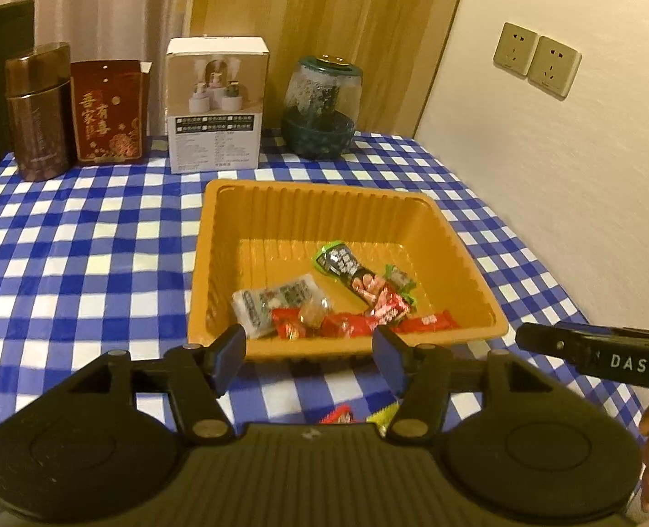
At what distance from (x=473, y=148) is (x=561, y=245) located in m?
0.257

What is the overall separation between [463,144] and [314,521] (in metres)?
0.691

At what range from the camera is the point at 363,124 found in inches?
26.35

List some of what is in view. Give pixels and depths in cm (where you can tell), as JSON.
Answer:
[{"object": "clear-grey packet", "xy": [273, 301]}, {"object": "small green-edged candy", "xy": [399, 279], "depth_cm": 36.4}]

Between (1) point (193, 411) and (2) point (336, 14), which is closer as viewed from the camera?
(1) point (193, 411)

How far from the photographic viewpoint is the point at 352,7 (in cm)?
47.1

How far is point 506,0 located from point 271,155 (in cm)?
53.5

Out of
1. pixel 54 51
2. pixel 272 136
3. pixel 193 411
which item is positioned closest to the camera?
pixel 193 411

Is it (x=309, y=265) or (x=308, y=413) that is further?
(x=309, y=265)

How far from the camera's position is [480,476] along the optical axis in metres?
0.046

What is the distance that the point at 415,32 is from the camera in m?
0.543

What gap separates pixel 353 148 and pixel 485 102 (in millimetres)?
274

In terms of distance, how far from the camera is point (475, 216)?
0.539m

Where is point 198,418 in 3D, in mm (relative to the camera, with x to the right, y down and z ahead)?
(-26, 33, 63)

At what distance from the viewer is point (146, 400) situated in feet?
0.741

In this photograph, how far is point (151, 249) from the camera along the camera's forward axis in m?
0.340

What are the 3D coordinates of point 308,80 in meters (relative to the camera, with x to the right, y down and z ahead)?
(-0.022, -0.273, 0.457)

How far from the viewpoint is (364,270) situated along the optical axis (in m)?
0.349
